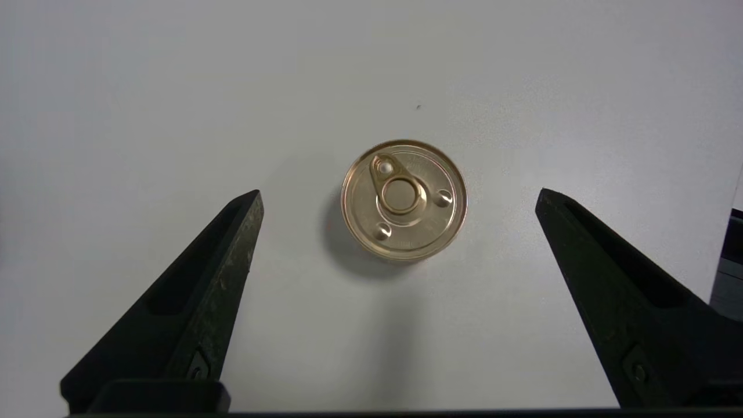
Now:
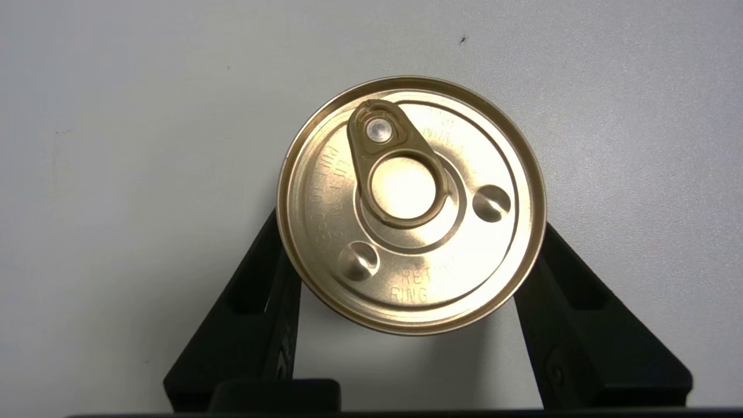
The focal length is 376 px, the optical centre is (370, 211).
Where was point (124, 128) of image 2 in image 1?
[222, 157]
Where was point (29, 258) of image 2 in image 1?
[162, 233]
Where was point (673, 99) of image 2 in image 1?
[534, 137]
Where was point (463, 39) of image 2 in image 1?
[418, 106]
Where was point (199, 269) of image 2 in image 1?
[267, 236]
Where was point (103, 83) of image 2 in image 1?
[210, 132]
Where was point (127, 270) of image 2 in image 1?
hidden
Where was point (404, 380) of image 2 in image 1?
[388, 296]
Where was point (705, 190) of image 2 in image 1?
[553, 185]
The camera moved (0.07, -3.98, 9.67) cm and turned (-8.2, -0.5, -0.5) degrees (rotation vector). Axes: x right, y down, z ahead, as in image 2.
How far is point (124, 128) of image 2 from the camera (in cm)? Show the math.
Same point in image 1: (222, 157)
Lens distortion: small
Without the rotation = (222, 157) rotated by (8.2, 0.5, 0.5) degrees = (222, 99)
Parallax in x = 222 - 124 = 98 px
Pixels from centre = 222 - 370 = -148 px
Depth = (focal length * move right - pixels from centre * move ahead) / parallax = (376 * 0.07 - (-148) * 9.67) / 98 = (26.32 - (-1431.16)) / 98 = 1457.48 / 98 = 14.9 cm
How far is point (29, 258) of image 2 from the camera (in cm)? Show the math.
Same point in image 1: (162, 233)
Lens distortion: small
Without the rotation = (162, 233) rotated by (8.2, 0.5, 0.5) degrees = (166, 177)
Parallax in x = 166 - 29 = 137 px
Pixels from centre = 166 - 370 = -204 px
Depth = (focal length * move right - pixels from centre * move ahead) / parallax = (376 * 0.07 - (-204) * 9.67) / 137 = (26.32 - (-1972.68)) / 137 = 1999 / 137 = 14.6 cm
